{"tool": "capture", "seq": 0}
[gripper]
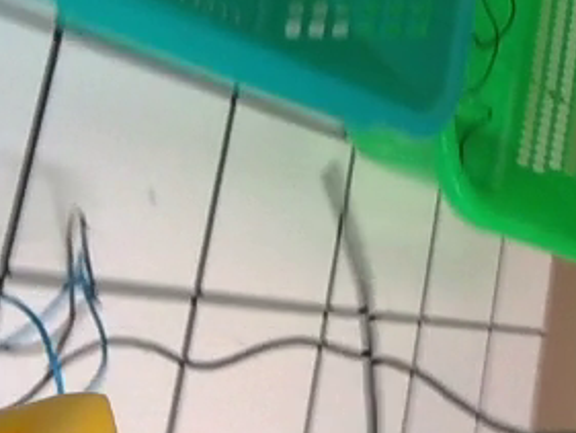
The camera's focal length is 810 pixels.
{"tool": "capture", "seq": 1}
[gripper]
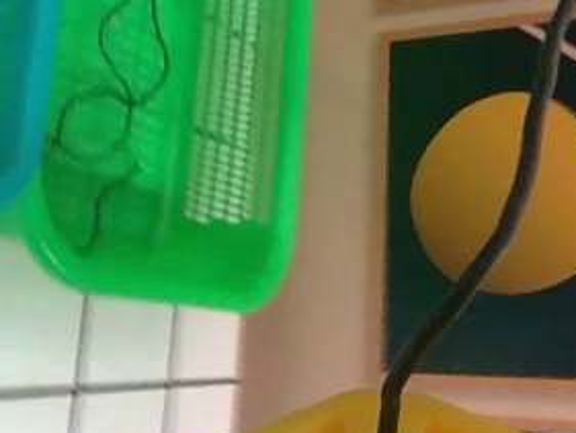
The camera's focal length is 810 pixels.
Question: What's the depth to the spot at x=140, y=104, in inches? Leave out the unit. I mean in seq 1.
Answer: 23.6

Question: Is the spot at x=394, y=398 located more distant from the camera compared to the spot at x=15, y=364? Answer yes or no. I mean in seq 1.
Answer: No.

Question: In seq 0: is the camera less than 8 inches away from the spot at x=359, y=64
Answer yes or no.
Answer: No.

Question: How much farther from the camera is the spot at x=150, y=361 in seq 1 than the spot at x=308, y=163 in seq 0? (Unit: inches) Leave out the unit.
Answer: 6.7

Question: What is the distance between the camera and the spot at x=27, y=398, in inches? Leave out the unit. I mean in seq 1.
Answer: 20.3

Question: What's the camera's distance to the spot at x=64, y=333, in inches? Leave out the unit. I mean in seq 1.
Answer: 21.4

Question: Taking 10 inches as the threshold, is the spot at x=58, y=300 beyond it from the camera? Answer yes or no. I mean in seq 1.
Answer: Yes.

